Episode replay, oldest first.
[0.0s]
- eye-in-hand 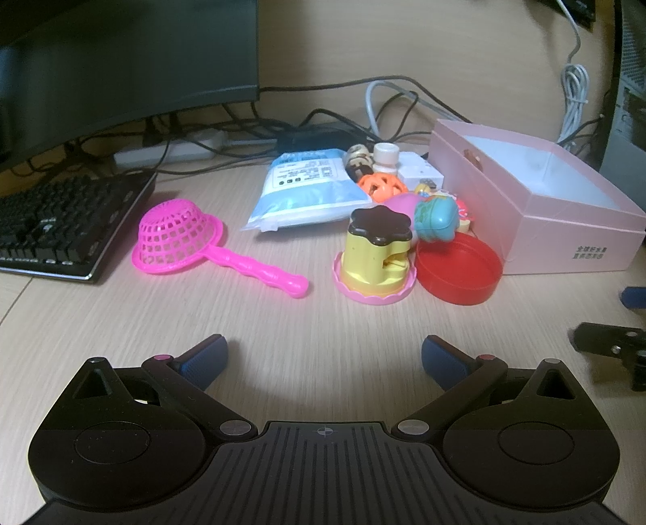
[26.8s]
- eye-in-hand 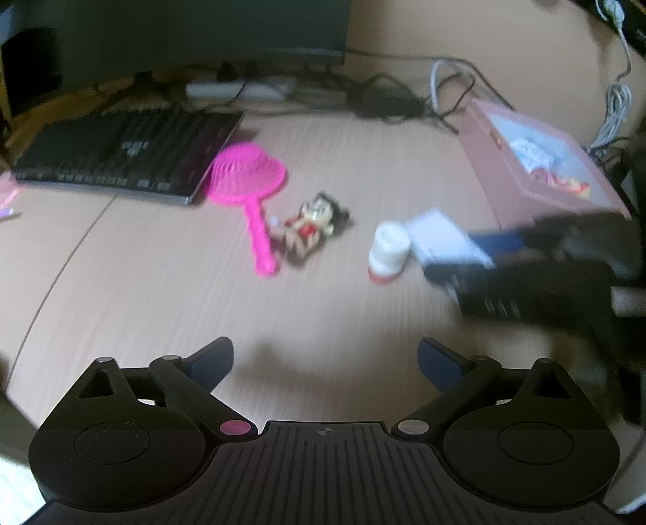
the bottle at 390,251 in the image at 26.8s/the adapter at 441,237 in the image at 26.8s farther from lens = adapter
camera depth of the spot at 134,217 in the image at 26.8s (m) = 0.24
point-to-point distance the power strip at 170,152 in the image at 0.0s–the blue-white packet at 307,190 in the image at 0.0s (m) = 0.25
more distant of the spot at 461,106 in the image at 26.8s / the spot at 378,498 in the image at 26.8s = spot at 461,106 in the image at 26.8s
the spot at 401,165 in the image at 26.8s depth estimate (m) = 0.30
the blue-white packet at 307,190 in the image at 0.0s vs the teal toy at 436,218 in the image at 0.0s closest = teal toy
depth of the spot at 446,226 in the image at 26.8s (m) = 0.22
